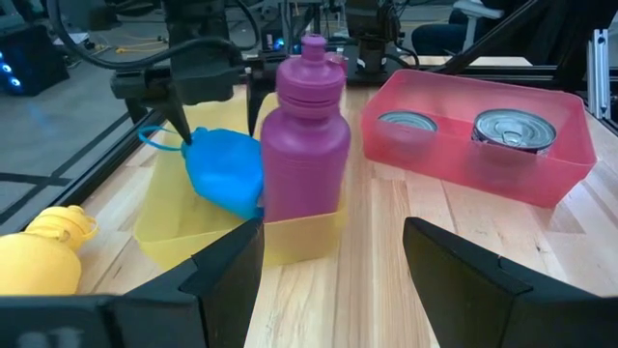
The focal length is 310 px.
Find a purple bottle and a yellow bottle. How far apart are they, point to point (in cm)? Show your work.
Purple bottle: at (305, 129), depth: about 23.6 cm
Yellow bottle: at (40, 261), depth: about 25.6 cm
Offset across the image: about 24.4 cm
Depth offset = 25.6 - 23.6 = 2.0 cm
Straight-line distance = sqrt(offset across the image^2 + depth offset^2) = sqrt(24.4^2 + 2.0^2) = 24.5 cm
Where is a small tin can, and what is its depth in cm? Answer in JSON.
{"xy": [512, 129], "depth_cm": 36.6}
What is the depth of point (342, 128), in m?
0.250
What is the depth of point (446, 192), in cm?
38.2
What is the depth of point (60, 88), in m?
2.945
